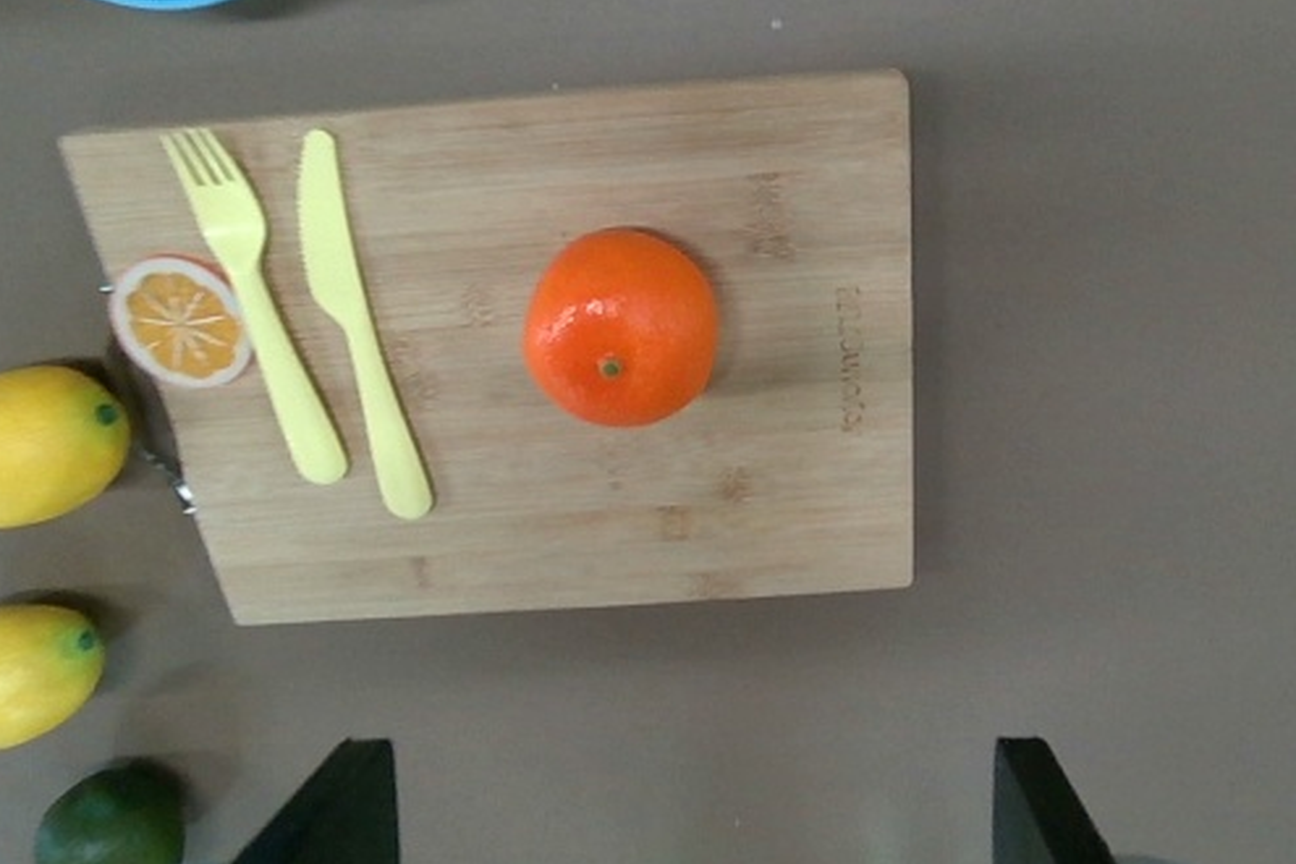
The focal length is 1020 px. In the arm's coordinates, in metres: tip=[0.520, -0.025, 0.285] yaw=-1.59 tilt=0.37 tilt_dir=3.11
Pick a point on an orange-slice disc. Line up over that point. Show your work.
Orange-slice disc: at (184, 320)
Spot straight below the gripper: (737, 231)
Offset right in the image ≈ -0.229 m
Offset up in the image ≈ -0.031 m
Image right, in the arm's axes = (cos(yaw), sin(yaw)) = (cos(-1.59), sin(-1.59)) = (-0.019, -1.000)
Image up, in the arm's axes = (-sin(yaw), cos(yaw)) = (1.000, -0.019)
Move = offset right * image right + offset up * image up = -0.229 * (-0.019, -1.000) + (-0.031) * (1.000, -0.019) = (-0.027, 0.230) m
Goal = tip + move = (0.520, -0.025) + (-0.027, 0.230) = (0.493, 0.205) m
Length of the move = sqrt((-0.027)^2 + 0.230^2) = 0.232 m
Lined up already (within 0.02 m)? 0.232 >= 0.02, so no
